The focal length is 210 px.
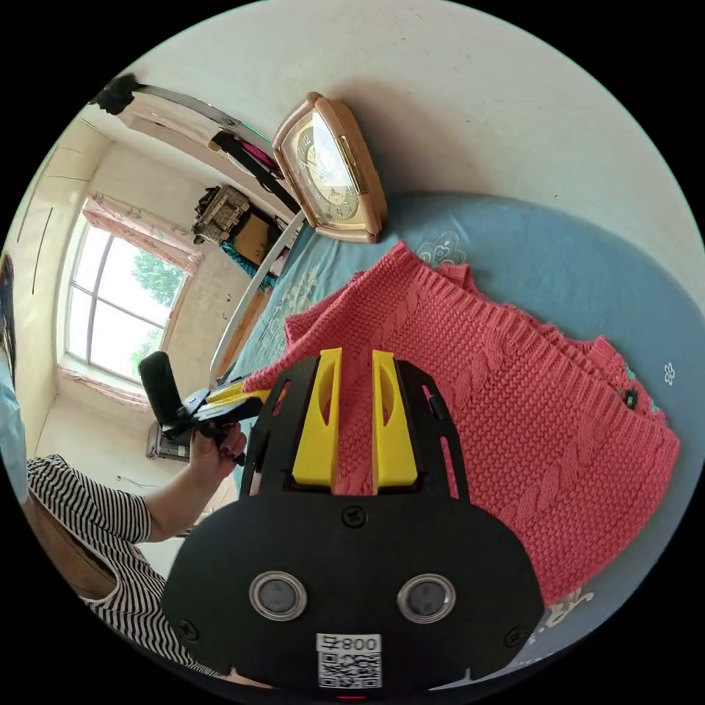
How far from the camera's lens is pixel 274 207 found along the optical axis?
1.249m

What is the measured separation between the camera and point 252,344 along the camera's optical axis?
69.2cm

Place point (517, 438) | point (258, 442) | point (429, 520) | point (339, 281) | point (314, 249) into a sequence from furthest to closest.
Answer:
point (314, 249)
point (339, 281)
point (517, 438)
point (258, 442)
point (429, 520)

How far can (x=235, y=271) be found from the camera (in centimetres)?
216.0

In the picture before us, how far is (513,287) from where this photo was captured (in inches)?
7.75

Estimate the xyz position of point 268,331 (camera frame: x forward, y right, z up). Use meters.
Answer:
(0.628, -0.280, 0.088)

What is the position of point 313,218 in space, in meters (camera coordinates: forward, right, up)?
(0.554, -0.132, 0.439)

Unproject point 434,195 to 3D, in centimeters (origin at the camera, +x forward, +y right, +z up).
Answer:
(32.0, 15.9, 32.7)

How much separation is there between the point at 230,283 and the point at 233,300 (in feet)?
0.761

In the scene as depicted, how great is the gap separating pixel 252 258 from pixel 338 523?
2.160 m

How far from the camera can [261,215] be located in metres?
1.525

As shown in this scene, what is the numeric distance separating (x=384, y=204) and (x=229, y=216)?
1644 millimetres

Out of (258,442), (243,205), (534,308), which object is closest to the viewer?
(258,442)

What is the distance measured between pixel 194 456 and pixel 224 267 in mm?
2603

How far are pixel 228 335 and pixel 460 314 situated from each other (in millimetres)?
778

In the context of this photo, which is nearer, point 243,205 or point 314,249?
point 314,249

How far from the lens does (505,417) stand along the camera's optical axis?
0.506 ft

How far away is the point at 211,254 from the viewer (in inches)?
74.18

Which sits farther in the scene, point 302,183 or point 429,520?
point 302,183

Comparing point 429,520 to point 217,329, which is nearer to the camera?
point 429,520

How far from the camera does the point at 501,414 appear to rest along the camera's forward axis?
15.7 centimetres

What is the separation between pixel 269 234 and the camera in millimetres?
1637

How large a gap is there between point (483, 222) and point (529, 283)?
134 mm
